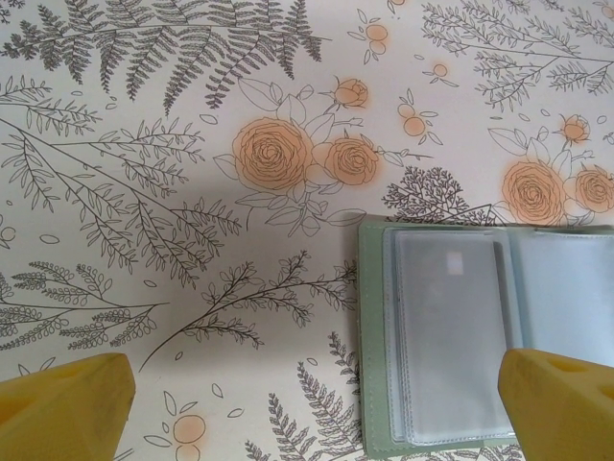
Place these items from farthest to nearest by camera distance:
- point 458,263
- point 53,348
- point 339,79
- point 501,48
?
point 501,48 > point 339,79 > point 458,263 > point 53,348

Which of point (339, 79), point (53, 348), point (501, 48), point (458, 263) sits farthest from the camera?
point (501, 48)

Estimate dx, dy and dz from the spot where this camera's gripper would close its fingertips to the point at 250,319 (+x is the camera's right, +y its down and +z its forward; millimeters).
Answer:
(-29, 5, 75)

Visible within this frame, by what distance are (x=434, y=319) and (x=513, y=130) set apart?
0.410 feet

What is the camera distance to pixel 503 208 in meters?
0.203

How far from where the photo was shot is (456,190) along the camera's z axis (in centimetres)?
20.1

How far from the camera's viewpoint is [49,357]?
152 mm

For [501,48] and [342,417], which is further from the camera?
[501,48]

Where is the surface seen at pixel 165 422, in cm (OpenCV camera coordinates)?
(-6.0, 7.9, 15.4)

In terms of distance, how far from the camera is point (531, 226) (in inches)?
8.09

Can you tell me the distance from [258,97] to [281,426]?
158mm

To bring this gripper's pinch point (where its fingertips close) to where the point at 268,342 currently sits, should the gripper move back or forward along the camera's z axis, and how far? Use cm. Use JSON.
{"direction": "forward", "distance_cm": 7.4}

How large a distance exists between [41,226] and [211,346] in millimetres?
91

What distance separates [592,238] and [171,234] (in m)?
0.223

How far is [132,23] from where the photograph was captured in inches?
7.55

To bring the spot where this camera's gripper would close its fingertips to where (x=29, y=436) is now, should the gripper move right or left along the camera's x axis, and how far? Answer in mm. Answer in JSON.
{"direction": "left", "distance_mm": 49}

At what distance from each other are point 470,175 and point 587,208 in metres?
0.074

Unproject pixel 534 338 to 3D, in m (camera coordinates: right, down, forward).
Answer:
(0.109, 0.052, 0.181)

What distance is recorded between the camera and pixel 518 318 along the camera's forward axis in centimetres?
18.1

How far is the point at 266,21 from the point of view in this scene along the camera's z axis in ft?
0.673

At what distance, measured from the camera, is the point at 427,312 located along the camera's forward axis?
0.566 ft

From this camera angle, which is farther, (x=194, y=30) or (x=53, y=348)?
(x=194, y=30)

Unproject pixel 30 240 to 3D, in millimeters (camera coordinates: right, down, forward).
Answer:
(-122, 4, 161)

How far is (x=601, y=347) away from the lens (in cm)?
19.0

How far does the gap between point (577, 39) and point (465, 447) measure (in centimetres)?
25.6

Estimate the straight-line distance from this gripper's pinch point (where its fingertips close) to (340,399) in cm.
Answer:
8.5
